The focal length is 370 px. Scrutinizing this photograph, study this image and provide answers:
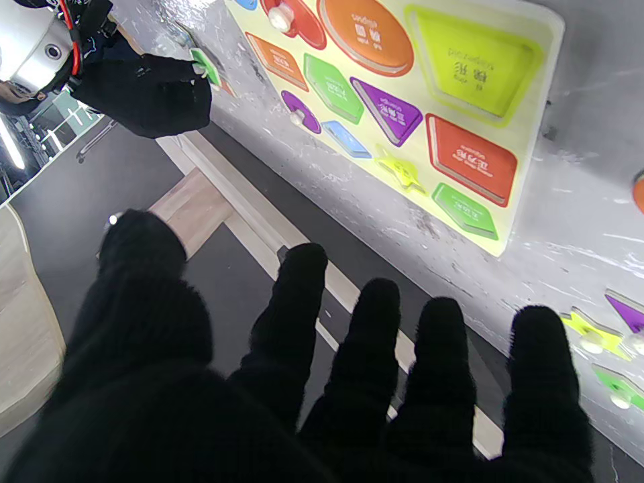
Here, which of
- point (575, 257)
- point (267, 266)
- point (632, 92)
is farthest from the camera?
point (267, 266)

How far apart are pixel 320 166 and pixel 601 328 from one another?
25.4 centimetres

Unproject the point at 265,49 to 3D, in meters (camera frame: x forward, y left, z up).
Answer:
(0.251, 0.039, 0.134)

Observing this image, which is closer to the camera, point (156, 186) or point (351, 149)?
point (351, 149)

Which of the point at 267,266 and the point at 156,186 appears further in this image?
the point at 156,186

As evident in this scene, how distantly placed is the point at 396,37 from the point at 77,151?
3.830 feet

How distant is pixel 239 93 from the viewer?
0.374 meters

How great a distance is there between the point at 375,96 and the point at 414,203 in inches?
3.86

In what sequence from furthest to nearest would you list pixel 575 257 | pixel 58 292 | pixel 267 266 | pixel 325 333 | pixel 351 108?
1. pixel 58 292
2. pixel 267 266
3. pixel 325 333
4. pixel 351 108
5. pixel 575 257

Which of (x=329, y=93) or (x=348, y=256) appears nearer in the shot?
(x=329, y=93)

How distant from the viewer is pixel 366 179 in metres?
0.305

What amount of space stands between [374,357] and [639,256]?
121 millimetres

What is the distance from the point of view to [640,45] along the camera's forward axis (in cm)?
9.5

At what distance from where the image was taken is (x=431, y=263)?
35.4cm

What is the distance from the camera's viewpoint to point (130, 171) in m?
0.932

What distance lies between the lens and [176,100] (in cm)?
41.5

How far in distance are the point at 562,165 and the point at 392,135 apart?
0.096m

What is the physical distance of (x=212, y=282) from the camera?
721mm

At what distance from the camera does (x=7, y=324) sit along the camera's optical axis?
774 mm

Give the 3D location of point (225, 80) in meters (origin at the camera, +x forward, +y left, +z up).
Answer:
(0.372, 0.101, 0.167)

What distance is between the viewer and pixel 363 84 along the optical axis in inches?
7.83

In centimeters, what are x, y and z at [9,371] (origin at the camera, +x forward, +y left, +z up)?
(71.8, 64.5, -26.8)

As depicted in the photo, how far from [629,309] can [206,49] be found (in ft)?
1.236
